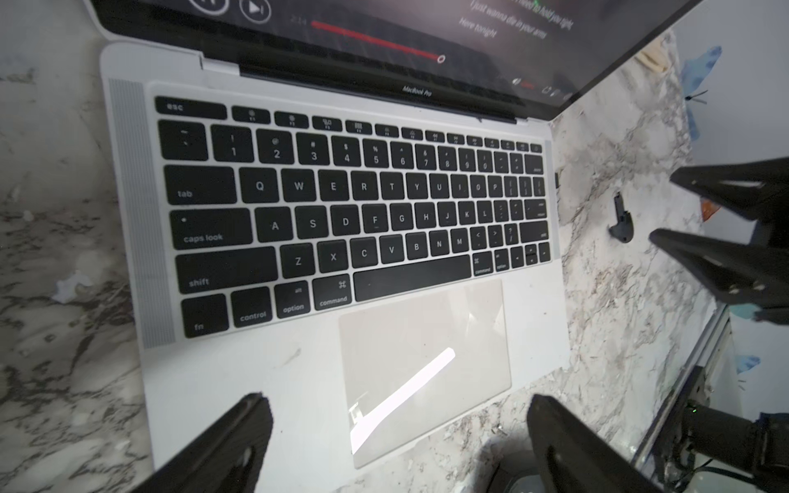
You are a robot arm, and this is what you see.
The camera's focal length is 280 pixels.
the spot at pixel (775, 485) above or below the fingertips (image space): below
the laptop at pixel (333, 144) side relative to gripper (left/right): left
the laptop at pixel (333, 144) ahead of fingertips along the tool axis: 107 millimetres
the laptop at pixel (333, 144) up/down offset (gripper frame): 67 millimetres up
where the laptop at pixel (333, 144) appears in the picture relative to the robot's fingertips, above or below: above
